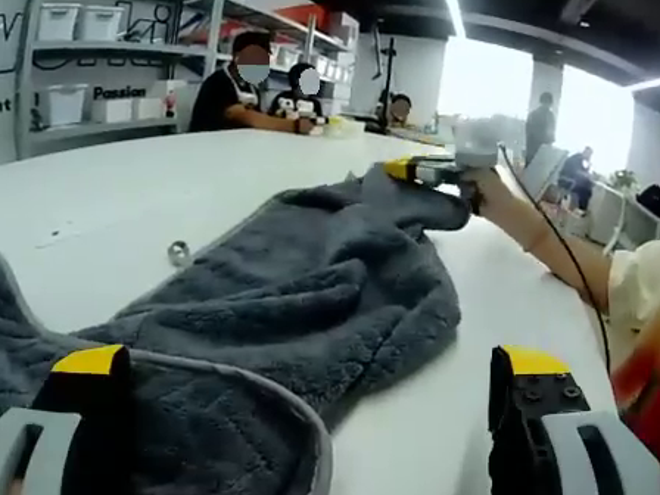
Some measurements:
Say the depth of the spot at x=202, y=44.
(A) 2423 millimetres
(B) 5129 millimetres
A
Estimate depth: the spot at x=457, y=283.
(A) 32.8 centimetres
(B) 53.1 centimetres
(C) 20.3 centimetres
A
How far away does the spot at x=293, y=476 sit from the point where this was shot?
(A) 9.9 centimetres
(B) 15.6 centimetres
A
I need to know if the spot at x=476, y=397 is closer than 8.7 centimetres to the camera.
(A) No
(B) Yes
A
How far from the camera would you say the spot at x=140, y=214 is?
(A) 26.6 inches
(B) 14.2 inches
B
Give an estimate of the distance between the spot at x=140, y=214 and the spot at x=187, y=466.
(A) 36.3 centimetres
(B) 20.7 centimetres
A
